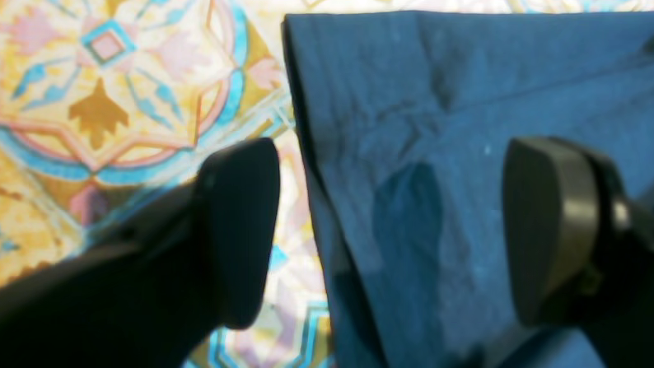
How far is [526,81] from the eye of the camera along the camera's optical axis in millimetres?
174

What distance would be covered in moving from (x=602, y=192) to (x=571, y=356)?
4.77 inches

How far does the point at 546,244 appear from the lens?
7.9 cm

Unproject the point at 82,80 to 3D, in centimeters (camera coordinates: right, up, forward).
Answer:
(-7.7, 3.4, 16.2)

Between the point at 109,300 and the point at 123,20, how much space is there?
0.122 m

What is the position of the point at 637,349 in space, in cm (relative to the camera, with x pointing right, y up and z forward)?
(5.3, -2.9, 6.8)

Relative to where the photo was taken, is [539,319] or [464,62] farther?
[464,62]

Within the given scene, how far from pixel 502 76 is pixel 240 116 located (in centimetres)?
10.3

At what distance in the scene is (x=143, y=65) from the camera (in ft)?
0.536

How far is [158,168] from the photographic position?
0.163m

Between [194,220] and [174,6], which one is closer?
[194,220]

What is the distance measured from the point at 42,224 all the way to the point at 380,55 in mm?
126

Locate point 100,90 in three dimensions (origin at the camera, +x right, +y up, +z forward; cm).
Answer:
(-7.2, 3.0, 16.2)

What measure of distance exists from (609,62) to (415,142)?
0.318 feet

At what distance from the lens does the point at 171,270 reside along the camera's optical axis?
3.22 inches

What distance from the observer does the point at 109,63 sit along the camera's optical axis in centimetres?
16.3

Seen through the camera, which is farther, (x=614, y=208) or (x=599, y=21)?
(x=599, y=21)

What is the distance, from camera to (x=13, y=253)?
0.520ft

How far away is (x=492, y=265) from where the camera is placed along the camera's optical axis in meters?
0.169

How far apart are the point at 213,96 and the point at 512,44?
118mm

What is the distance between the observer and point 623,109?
0.585 feet
